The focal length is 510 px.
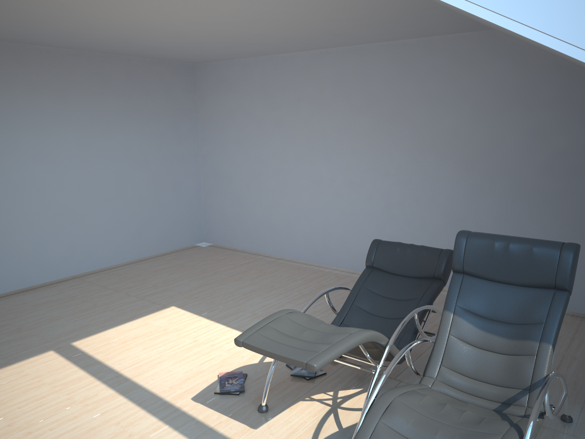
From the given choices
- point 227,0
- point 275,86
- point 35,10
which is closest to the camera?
point 227,0

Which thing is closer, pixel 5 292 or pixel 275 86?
pixel 5 292

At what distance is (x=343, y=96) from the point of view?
256 inches

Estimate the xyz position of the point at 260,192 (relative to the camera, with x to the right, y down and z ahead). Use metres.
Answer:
(-0.49, -0.41, 7.62)

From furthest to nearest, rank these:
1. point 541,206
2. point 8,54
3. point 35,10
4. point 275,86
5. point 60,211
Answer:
point 275,86
point 60,211
point 8,54
point 541,206
point 35,10

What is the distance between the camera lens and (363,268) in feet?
22.0

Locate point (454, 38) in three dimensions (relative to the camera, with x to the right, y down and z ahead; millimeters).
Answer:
(1777, -1984, 5559)

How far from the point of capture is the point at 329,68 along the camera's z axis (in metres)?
6.57

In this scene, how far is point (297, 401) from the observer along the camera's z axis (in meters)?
3.69

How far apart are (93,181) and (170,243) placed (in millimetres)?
1655

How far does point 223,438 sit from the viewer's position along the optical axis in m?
3.27

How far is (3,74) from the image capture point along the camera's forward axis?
578cm

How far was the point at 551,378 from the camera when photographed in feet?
8.71

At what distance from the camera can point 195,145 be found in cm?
817

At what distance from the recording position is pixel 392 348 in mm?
3434

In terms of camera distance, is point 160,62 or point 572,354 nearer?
point 572,354

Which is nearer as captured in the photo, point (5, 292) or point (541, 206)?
point (541, 206)

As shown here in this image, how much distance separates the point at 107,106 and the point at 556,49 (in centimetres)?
584

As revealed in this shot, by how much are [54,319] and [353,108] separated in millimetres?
4245

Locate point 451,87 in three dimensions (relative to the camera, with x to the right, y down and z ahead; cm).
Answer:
(178, -148, 566)

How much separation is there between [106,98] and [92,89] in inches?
9.0

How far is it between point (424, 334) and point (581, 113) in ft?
9.42

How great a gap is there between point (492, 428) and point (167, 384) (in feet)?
8.12
